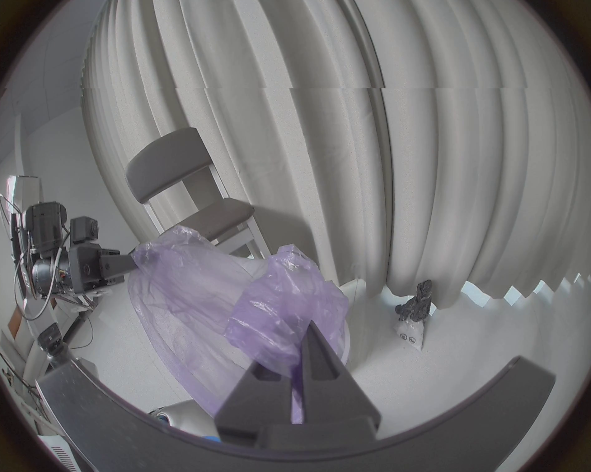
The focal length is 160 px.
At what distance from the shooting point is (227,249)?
16.88 inches

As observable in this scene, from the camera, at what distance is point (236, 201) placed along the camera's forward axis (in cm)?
52.7

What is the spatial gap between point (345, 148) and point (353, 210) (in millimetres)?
177

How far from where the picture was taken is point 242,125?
1.292 feet

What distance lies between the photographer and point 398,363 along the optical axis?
34.6cm

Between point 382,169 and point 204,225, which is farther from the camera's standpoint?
point 204,225

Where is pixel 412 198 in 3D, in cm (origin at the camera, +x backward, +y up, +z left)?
(-31.2, 8.6, -26.7)

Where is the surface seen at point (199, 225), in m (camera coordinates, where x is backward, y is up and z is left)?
(-0.428, 0.030, 0.282)

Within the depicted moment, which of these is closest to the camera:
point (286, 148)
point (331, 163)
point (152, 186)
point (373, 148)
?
point (373, 148)

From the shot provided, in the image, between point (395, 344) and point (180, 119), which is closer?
point (395, 344)

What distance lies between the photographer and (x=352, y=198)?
0.440m

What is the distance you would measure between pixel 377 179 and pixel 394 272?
326mm

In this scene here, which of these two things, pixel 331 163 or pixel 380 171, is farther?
pixel 331 163

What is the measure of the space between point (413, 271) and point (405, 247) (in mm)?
96

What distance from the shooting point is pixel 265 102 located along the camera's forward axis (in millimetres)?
377

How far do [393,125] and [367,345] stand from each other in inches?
23.69

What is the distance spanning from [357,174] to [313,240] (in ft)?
0.956

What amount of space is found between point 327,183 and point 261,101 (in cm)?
31.0

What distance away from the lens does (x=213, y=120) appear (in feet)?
1.554

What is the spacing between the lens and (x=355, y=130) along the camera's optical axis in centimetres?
27.3

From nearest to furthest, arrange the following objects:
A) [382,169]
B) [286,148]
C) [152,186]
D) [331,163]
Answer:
1. [382,169]
2. [331,163]
3. [286,148]
4. [152,186]

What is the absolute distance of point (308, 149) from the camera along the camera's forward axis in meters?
0.351

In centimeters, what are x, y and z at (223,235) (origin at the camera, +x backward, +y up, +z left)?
(-42.3, 0.1, 19.9)
